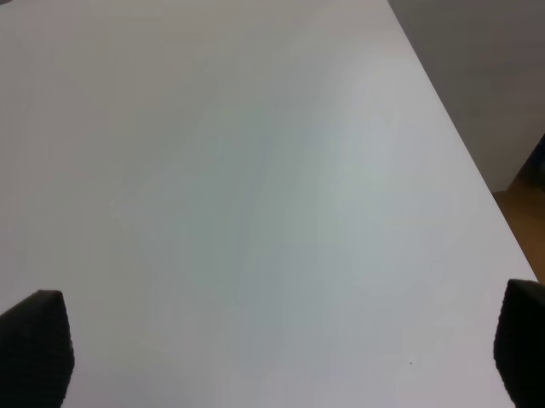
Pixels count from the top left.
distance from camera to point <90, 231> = 0.352 m
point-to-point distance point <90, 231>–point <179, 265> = 0.067 m
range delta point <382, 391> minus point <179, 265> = -0.048 m
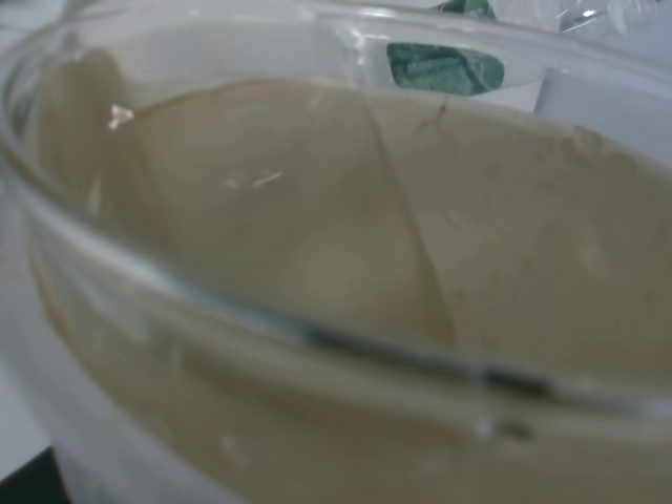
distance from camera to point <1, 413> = 0.167 m
